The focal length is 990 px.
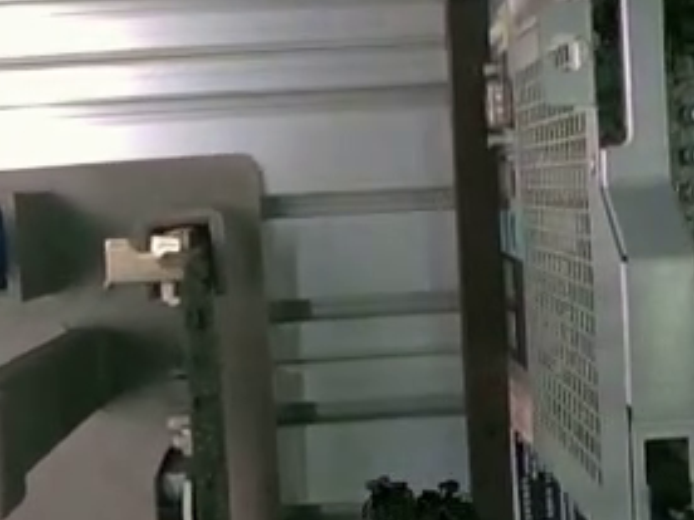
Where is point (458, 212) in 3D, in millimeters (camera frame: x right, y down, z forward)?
(41, -18, 361)

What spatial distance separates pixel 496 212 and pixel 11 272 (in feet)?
0.558

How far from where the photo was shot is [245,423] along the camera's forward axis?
37.9 centimetres

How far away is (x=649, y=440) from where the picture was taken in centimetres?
21.4

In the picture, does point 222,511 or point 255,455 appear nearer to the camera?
point 222,511

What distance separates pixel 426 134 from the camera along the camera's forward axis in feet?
1.235

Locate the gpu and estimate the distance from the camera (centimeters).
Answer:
(207, 415), 31.5 centimeters

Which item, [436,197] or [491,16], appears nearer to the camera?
[491,16]

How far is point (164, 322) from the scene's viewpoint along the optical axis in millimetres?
375

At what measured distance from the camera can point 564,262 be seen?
10.52 inches

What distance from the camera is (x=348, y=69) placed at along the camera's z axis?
14.74 inches

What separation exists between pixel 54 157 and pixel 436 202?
0.146 metres

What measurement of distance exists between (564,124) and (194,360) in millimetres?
130

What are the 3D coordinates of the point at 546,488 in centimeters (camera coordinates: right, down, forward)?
(7.4, 8.5, 36.9)

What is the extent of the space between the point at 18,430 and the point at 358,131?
6.96 inches

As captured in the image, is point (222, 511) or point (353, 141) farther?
point (353, 141)

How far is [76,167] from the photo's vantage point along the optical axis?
37.0 cm

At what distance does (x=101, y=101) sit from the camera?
37.5 centimetres
